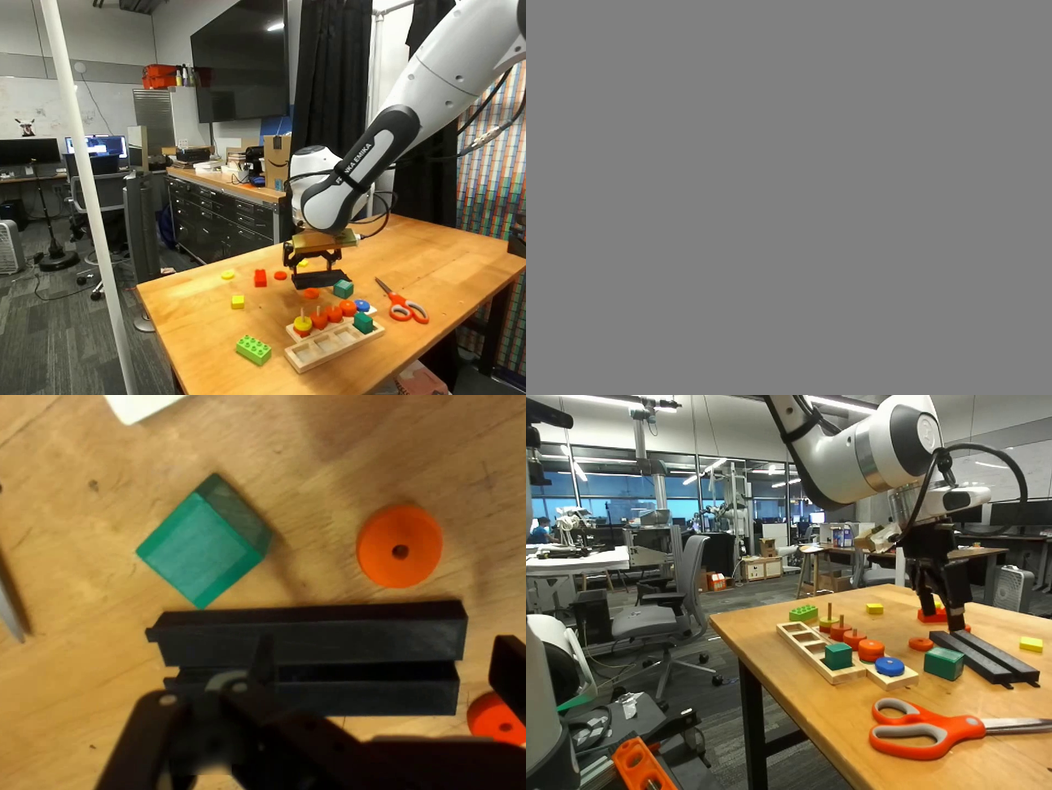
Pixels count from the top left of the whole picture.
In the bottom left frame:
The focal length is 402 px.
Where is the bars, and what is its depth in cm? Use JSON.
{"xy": [369, 639], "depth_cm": 18.6}
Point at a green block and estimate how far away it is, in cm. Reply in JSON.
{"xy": [205, 543], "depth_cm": 15.4}
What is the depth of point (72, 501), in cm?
18.0
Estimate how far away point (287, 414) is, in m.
0.154
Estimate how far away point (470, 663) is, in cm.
20.7
